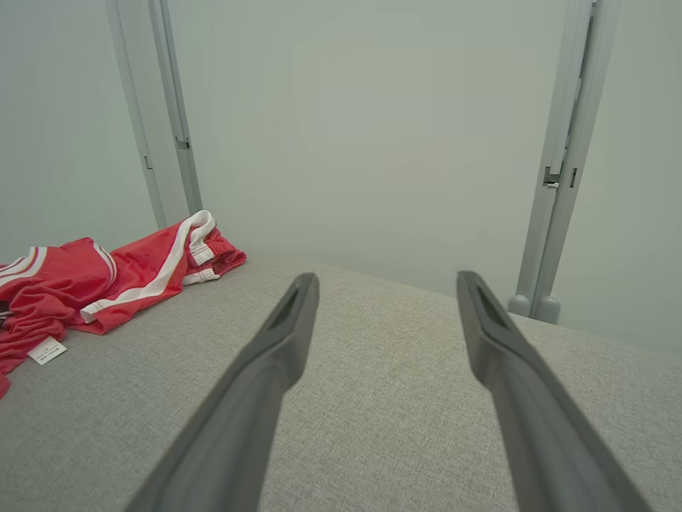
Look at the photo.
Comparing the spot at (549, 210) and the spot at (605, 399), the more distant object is the spot at (549, 210).
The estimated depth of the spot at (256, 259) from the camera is 57.1 cm.
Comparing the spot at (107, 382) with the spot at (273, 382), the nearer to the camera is the spot at (273, 382).
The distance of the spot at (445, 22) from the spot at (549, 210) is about 37.5 cm.
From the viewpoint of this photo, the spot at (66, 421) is 28.8 cm away.
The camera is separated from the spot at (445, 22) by 57.4 cm.
